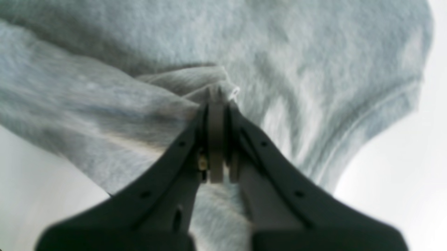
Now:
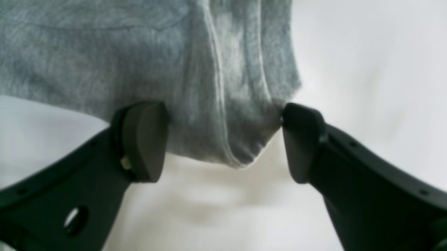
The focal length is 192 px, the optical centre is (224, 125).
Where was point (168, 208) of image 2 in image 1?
out of view
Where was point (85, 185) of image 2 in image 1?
on the gripper
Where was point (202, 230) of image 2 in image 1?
out of view
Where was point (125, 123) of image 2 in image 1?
moved
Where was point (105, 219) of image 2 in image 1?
on the gripper
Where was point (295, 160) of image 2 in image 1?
on the gripper
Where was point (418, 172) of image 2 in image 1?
out of view
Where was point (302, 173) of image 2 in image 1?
on the gripper
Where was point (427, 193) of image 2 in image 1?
on the gripper
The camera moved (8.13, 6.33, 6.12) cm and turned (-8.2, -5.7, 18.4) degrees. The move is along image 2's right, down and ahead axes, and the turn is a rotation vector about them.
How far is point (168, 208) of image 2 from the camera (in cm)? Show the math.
In image 1: out of view, so can't triangulate
Depth by eye ≈ 14.0 cm
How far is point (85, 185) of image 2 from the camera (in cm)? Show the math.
In image 1: it moves with the camera, so can't triangulate
Depth by eye ≈ 6.0 cm
